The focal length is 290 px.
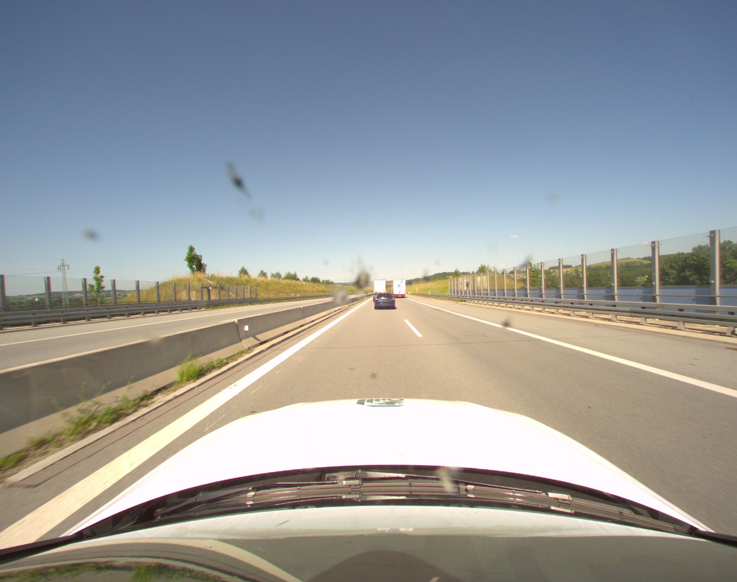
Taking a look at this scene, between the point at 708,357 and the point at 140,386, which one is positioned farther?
the point at 708,357

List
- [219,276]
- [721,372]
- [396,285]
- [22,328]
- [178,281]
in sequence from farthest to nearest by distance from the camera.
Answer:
[396,285], [219,276], [178,281], [22,328], [721,372]

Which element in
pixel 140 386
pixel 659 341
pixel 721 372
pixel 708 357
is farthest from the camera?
pixel 659 341

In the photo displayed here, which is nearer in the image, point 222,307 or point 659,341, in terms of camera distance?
point 659,341

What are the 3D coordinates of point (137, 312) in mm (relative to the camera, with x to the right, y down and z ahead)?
(-16635, 1565, 21454)

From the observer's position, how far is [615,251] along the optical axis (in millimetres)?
13032

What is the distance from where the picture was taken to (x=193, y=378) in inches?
199

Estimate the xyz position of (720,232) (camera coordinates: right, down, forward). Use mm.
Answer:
(11468, -1880, 9088)

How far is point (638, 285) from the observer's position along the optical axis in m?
12.1

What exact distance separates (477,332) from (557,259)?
1095cm

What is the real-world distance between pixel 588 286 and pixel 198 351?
697 inches

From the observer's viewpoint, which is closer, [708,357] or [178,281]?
[708,357]

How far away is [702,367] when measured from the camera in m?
5.24

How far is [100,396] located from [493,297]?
2566 centimetres

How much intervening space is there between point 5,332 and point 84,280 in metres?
6.01

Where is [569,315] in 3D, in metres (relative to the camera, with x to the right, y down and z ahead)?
(10.23, 1.23, 14.48)

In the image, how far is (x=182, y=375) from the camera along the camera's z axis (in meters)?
5.00

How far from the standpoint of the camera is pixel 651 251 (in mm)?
11165

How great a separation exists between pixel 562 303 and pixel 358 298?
3166 cm

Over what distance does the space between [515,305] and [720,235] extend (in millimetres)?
13890

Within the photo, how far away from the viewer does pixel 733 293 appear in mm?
8727

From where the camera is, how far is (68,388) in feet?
11.2

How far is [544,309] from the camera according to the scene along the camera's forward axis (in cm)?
1719
